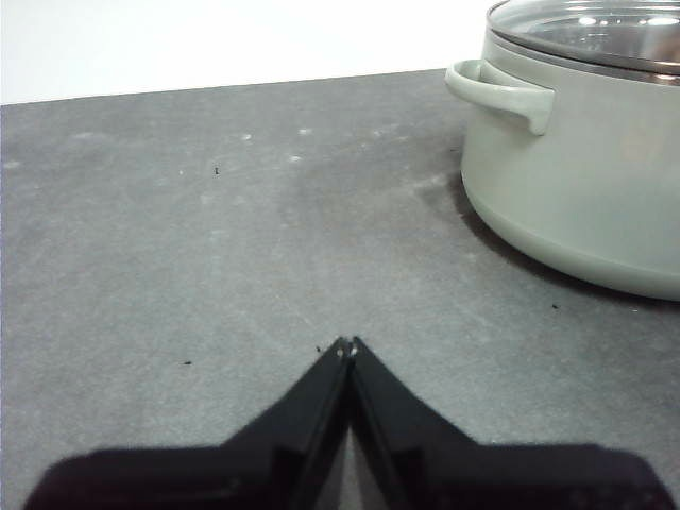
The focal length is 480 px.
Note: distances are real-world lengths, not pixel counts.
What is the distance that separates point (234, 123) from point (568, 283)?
411mm

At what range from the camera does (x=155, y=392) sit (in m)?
0.253

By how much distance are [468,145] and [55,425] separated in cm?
30.4

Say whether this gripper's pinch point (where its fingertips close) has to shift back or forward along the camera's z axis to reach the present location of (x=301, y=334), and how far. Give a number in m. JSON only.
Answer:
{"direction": "forward", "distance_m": 0.151}

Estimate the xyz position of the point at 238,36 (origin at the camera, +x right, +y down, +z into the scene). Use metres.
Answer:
(-0.149, -0.299, 0.661)

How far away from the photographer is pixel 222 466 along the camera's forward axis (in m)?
0.054

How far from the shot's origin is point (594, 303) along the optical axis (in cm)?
30.0

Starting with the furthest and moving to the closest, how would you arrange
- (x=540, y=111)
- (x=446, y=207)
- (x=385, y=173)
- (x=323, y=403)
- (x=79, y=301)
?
(x=385, y=173), (x=446, y=207), (x=79, y=301), (x=540, y=111), (x=323, y=403)

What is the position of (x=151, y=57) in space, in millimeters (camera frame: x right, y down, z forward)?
(-265, -267, 655)

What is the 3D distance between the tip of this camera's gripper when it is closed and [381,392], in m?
0.037

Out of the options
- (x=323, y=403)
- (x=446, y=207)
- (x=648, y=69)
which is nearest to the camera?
(x=323, y=403)

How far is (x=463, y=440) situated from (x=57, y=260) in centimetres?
35.3

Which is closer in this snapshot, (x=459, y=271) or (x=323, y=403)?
(x=323, y=403)

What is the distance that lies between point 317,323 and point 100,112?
0.487m

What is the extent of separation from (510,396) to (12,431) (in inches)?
9.76

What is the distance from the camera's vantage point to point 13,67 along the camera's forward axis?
24.69 inches

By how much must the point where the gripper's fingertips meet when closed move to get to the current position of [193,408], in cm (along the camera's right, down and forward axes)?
(-7.8, 5.0, 11.2)

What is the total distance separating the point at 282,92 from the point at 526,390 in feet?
1.749

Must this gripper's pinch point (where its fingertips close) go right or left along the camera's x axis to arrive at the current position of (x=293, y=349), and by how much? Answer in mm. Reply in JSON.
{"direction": "left", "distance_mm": 31}

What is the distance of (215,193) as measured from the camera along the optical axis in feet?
1.394

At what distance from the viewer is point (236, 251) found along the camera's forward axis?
354mm

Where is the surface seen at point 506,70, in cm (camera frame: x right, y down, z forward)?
(9.4, -11.0, 28.8)

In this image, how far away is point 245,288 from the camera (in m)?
0.319

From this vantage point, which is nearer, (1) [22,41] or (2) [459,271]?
(2) [459,271]

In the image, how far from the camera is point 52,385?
10.19 inches

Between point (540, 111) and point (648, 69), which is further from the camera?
point (540, 111)

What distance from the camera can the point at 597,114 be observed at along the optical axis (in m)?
0.247
